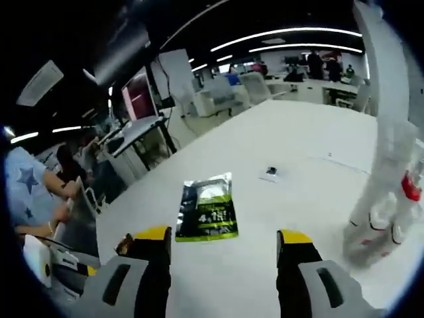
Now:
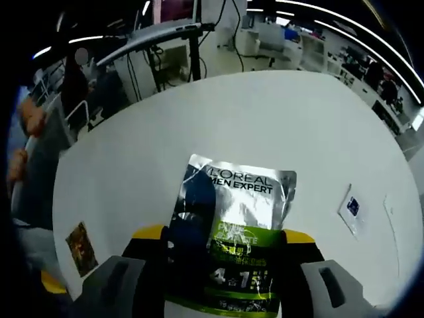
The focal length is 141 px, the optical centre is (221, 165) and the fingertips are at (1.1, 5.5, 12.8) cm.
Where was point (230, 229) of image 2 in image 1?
[204, 200]
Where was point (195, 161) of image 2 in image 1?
[186, 184]
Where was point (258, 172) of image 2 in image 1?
[213, 178]
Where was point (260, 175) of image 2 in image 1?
[214, 179]
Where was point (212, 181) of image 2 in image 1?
[195, 187]
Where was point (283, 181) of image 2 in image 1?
[225, 177]
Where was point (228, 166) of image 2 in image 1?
[200, 181]
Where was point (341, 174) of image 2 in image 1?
[264, 157]
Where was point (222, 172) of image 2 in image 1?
[198, 183]
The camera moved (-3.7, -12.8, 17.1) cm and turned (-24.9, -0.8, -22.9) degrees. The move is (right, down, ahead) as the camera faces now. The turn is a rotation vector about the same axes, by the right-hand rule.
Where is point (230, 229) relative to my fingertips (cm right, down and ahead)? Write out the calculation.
Match in image 1: (204, 200)
Lens distortion: small
Corrected for the turn = (204, 200) rotated by (24.9, 0.8, 22.9) degrees = (206, 130)
Disparity in y = 130 - 229 = -99 px
Pixels from centre = 130 - 165 = -35 px
Depth = (focal length * move down - pixels from centre * move ahead) / disparity = (141 * (-12.8) - (-35) * 17.1) / (-99) = (-1804.8 - (-598.5)) / (-99) = -1206.3 / (-99) = 12.2 cm
Right of the camera ~ 0.8 cm
Down from the camera ~ 5.9 cm
Offset = (right, down, depth) - fingertips = (0.8, 5.9, 12.2) - (1.1, 5.5, 12.8) = (-0.3, 0.4, -0.6) cm
Between the fingers? yes
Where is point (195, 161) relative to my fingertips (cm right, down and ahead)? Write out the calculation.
Match in image 1: (186, 184)
Lens distortion: small
Corrected for the turn = (186, 184) rotated by (24.9, 0.8, 22.9) degrees = (194, 107)
Disparity in y = 107 - 161 = -54 px
Pixels from centre = 107 - 165 = -58 px
Depth = (focal length * move down - pixels from centre * move ahead) / disparity = (141 * (-12.8) - (-58) * 17.1) / (-54) = (-1804.8 - (-991.8)) / (-54) = -813 / (-54) = 15.1 cm
Right of the camera = (x - centre x) * depth / focal length = (195 - 221) * 15.1 / 141 = -2.8 cm
Down from the camera = (y - centre y) * depth / focal length = (161 - 165) * 15.1 / 141 = -0.4 cm
Offset = (right, down, depth) - fingertips = (-2.8, -0.4, 15.1) - (1.1, 5.5, 12.8) = (-3.9, -5.9, 2.3) cm
Between the fingers? no
